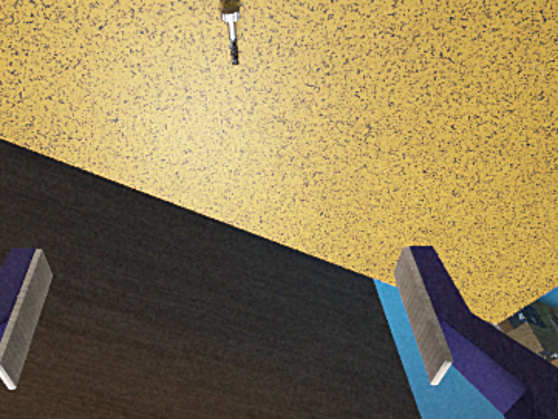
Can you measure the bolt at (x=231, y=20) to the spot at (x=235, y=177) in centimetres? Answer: 15.5
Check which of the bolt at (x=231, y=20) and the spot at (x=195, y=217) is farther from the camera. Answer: spot at (x=195, y=217)
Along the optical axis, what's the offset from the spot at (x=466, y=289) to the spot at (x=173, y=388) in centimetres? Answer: -8.1
